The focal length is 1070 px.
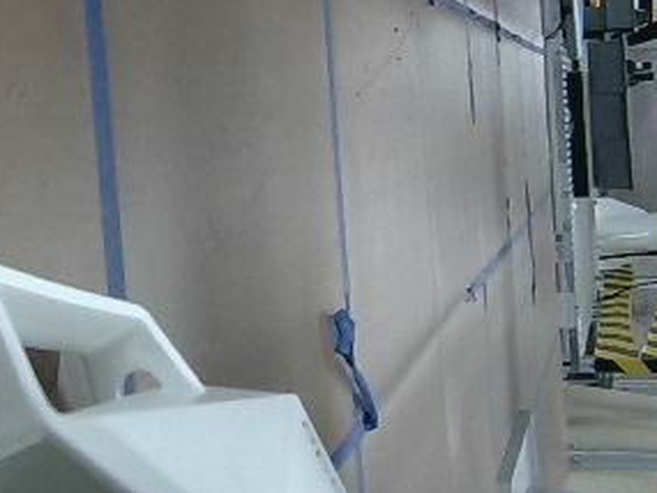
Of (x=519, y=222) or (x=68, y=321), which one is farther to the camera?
(x=519, y=222)

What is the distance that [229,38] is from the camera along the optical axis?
371 millimetres

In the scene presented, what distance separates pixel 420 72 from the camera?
28.64 inches

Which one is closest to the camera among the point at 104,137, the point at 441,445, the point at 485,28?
the point at 104,137

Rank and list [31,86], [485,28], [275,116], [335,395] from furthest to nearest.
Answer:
1. [485,28]
2. [335,395]
3. [275,116]
4. [31,86]

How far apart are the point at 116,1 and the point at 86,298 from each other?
9.9 centimetres

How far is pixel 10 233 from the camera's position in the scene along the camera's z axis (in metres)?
0.231

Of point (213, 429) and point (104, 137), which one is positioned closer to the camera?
point (213, 429)

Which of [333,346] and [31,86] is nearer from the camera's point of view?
[31,86]

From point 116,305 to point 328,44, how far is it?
0.945 ft

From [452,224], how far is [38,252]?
61.2 centimetres

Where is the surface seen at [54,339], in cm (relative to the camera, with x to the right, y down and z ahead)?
(-6.0, 2.1, 23.1)

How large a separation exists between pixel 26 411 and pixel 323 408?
0.307m

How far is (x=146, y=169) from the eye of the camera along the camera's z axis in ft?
0.988

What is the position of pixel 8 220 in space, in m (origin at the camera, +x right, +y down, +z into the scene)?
(-0.071, -0.006, 0.230)

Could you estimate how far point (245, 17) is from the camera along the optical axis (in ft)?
1.272

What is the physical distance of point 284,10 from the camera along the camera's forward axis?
43.3 centimetres

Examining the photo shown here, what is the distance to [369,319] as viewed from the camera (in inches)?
21.95

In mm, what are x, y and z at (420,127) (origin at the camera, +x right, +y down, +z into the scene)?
(61, -80, 719)

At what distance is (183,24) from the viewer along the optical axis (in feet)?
1.085

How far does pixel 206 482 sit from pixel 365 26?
1.410 ft

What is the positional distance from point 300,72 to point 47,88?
0.215 m

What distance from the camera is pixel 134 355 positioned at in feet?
0.818
